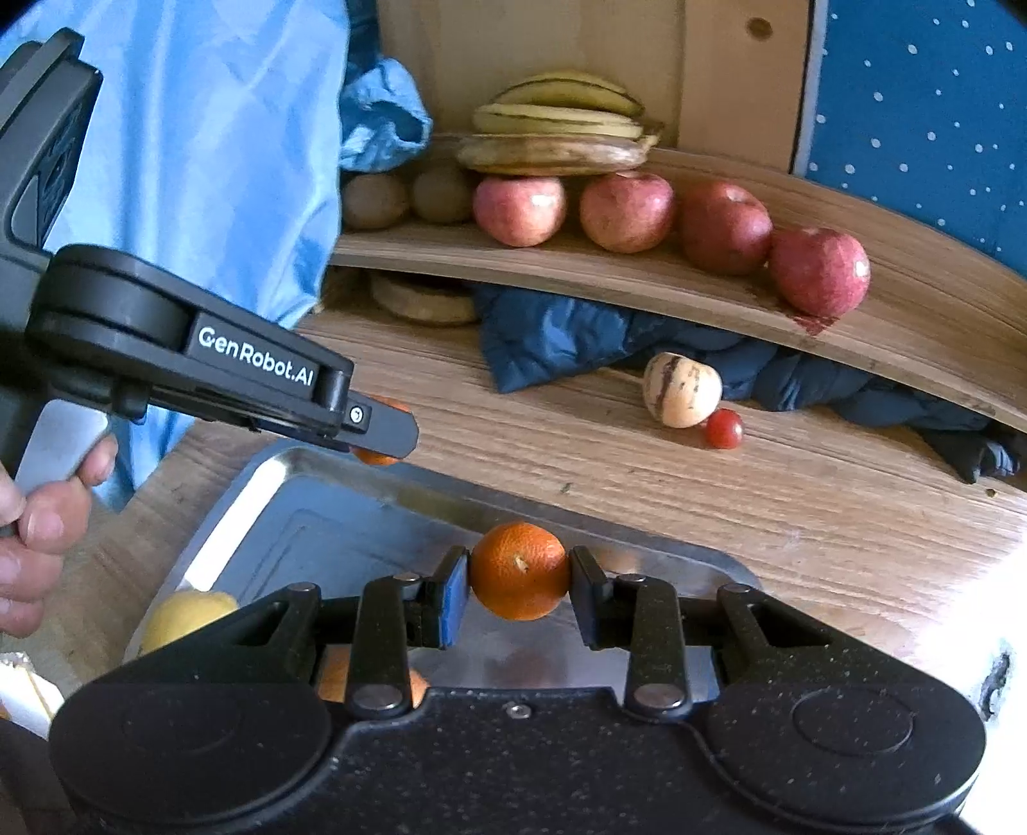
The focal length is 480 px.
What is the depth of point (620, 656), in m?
0.201
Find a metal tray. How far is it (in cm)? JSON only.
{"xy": [337, 523], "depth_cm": 25.3}
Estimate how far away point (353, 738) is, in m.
0.047
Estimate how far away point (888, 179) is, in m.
0.234
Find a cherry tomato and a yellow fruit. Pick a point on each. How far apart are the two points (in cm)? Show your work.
Cherry tomato: pixel (725, 430), depth ≈ 26.8 cm
Yellow fruit: pixel (187, 610), depth ≈ 16.3 cm
Offset across the image ≈ 27.9 cm
Depth offset = 26.8 − 16.3 = 10.5 cm
Distance = √(offset across the image² + depth offset²) = √(27.9² + 10.5²) = 29.8 cm
